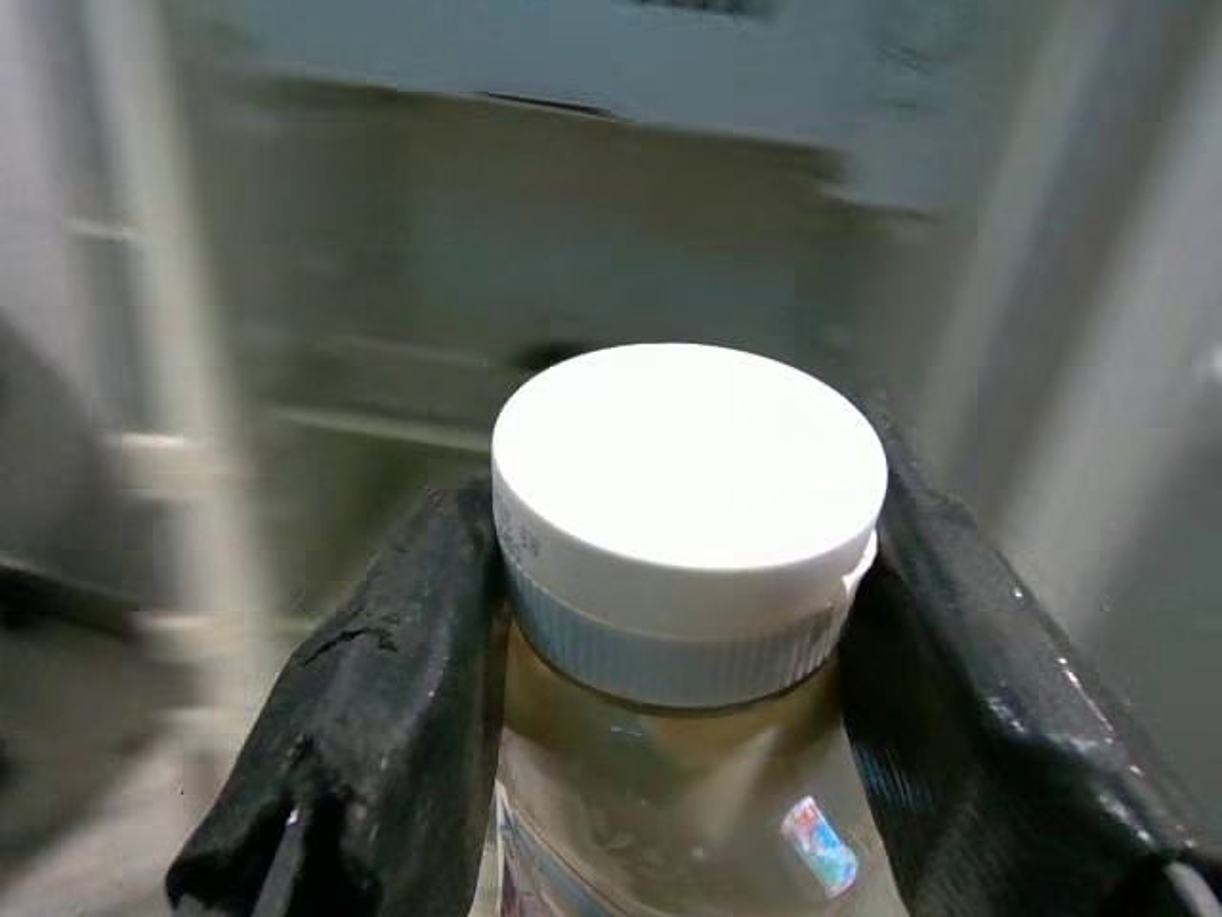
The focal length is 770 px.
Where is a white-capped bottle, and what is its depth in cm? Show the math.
Position in the image: (690, 491)
Endpoints: (515, 634), (841, 628)
Apparent size = sqrt((841 - 515)**2 + (634 - 628)**2) = 326 px
True size ~ 3.1 cm
Depth = focal length * true size / apparent size = 770 * 3.1 / 326 = 7.3 cm
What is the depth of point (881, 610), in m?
0.070
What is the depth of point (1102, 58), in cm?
26.5
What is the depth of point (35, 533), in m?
0.601
